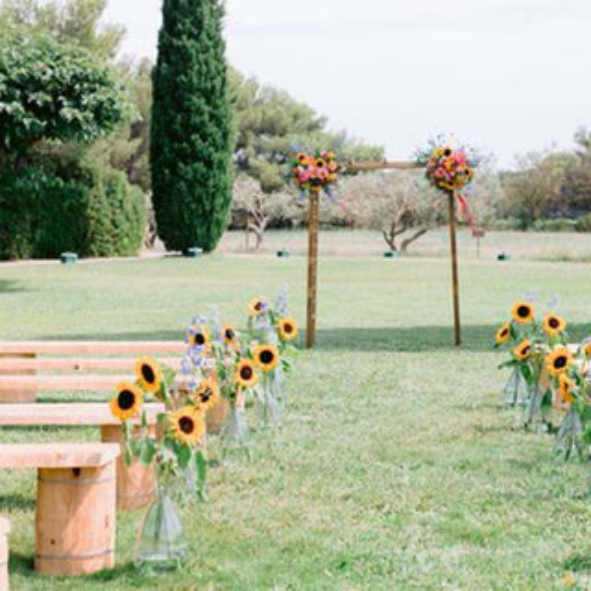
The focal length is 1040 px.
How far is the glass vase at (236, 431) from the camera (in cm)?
558.4
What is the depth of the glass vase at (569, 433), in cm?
535.2
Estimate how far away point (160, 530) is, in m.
3.734
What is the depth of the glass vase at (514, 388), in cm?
718.4
